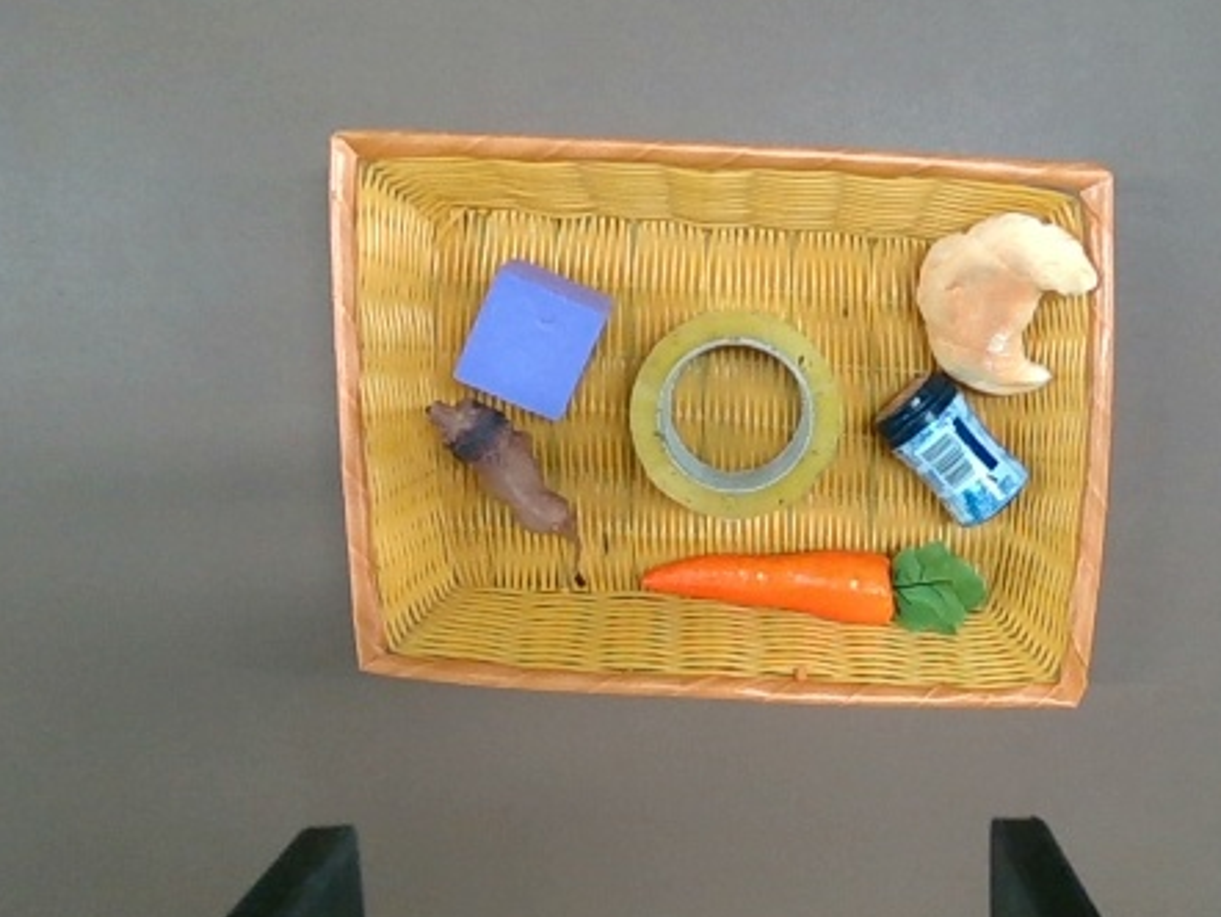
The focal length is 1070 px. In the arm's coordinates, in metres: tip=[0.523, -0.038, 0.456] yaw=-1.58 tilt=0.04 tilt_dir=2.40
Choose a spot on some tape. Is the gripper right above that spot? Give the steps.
Tape: pixel (727, 493)
Spot straight below the gripper: (744, 437)
Gap right in the image: about -0.009 m
Gap up in the image: about -0.025 m
Image right, in the arm's axes = (cos(yaw), sin(yaw)) = (cos(-1.58), sin(-1.58)) = (-0.009, -1.000)
Image up, in the arm's axes = (-sin(yaw), cos(yaw)) = (1.000, -0.009)
Move = gap right * image right + gap up * image up = -0.009 * (-0.009, -1.000) + (-0.025) * (1.000, -0.009) = (-0.025, 0.009) m
New position = tip + move = (0.523, -0.038) + (-0.025, 0.009) = (0.498, -0.029) m
Distance to move = sqrt((-0.025)^2 + 0.009^2) = 0.027 m
Lined up (within 0.02 m)? 0.027 >= 0.02, so no
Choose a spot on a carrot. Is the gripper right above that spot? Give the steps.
Carrot: pixel (924, 589)
Spot straight below the gripper: (744, 437)
Gap right in the image: about 0.099 m
Gap up in the image: about -0.082 m
Image right, in the arm's axes = (cos(yaw), sin(yaw)) = (cos(-1.58), sin(-1.58)) = (-0.009, -1.000)
Image up, in the arm's axes = (-sin(yaw), cos(yaw)) = (1.000, -0.009)
Move = gap right * image right + gap up * image up = 0.099 * (-0.009, -1.000) + (-0.082) * (1.000, -0.009) = (-0.083, -0.098) m
New position = tip + move = (0.523, -0.038) + (-0.083, -0.098) = (0.440, -0.136) m
Distance to move = sqrt((-0.083)^2 + (-0.098)^2) = 0.128 m
Lined up (within 0.02 m)? 0.128 >= 0.02, so no
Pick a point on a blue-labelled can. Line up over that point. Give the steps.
Blue-labelled can: pixel (929, 423)
Spot straight below the gripper: (744, 437)
Gap right in the image: about 0.099 m
Gap up in the image: about 0.012 m
Image right, in the arm's axes = (cos(yaw), sin(yaw)) = (cos(-1.58), sin(-1.58)) = (-0.009, -1.000)
Image up, in the arm's axes = (-sin(yaw), cos(yaw)) = (1.000, -0.009)
Move = gap right * image right + gap up * image up = 0.099 * (-0.009, -1.000) + 0.012 * (1.000, -0.009) = (0.011, -0.099) m
New position = tip + move = (0.523, -0.038) + (0.011, -0.099) = (0.534, -0.137) m
Distance to move = sqrt(0.011^2 + (-0.099)^2) = 0.100 m
Lined up before moving (within 0.02 m)? 0.100 >= 0.02, so no
